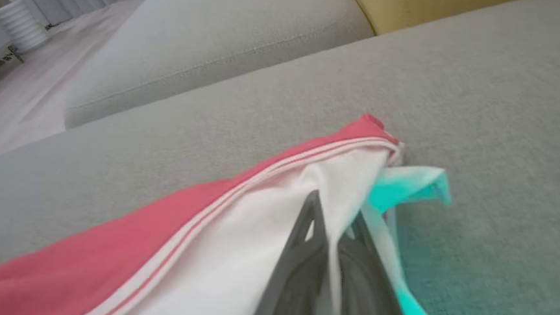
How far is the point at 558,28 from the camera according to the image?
0.23 meters

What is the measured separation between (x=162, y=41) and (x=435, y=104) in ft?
1.70

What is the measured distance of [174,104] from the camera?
0.34 meters

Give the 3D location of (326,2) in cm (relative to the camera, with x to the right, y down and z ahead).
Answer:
(7.8, -25.6, 53.6)

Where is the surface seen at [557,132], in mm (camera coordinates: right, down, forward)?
(150, -14, 154)

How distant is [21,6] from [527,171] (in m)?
3.78

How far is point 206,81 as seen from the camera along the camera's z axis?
532 millimetres

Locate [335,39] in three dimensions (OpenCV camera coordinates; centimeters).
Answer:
(8.6, -18.4, 50.0)

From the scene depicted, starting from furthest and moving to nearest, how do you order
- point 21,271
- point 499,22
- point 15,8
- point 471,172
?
point 15,8 > point 499,22 > point 21,271 > point 471,172

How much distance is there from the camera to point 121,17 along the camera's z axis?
2865mm

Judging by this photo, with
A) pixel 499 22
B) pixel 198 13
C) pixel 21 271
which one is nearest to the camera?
pixel 21 271

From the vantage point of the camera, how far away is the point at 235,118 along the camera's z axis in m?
0.27

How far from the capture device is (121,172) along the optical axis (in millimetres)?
263

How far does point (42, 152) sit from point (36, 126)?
150.3cm

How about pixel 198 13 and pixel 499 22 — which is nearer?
pixel 499 22

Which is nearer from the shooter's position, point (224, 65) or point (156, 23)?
point (224, 65)

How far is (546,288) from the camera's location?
0.350 ft

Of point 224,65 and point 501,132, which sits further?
point 224,65

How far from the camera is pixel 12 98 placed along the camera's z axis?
2.09 m

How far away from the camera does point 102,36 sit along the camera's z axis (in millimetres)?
2535

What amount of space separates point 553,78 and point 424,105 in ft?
0.28

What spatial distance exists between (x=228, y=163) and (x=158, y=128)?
11.4 centimetres

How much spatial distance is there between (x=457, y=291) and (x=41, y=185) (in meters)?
0.33
